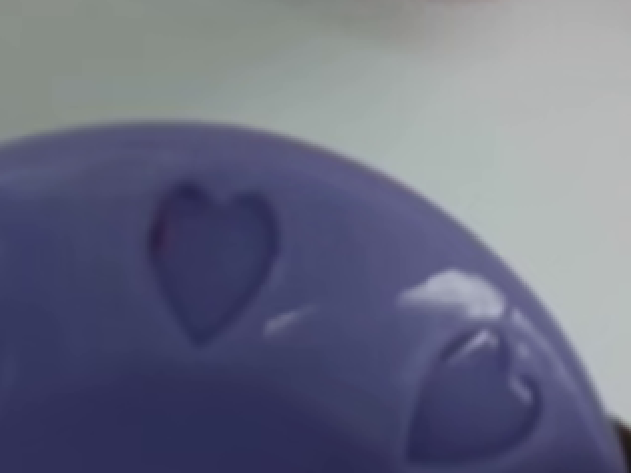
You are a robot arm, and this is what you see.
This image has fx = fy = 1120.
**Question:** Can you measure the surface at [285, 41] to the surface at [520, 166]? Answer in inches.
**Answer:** 2.4 inches

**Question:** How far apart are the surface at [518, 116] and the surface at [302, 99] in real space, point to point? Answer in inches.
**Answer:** 1.9 inches

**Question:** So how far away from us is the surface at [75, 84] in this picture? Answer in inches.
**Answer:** 10.2 inches

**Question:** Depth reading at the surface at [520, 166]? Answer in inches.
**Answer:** 10.0 inches

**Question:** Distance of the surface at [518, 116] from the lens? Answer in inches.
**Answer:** 10.0 inches

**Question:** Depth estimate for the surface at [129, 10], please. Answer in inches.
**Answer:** 10.2 inches

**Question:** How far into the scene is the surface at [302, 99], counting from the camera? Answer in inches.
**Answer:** 10.2 inches

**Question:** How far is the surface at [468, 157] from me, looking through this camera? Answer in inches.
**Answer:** 10.1 inches

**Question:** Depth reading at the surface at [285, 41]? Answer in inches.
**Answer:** 10.2 inches

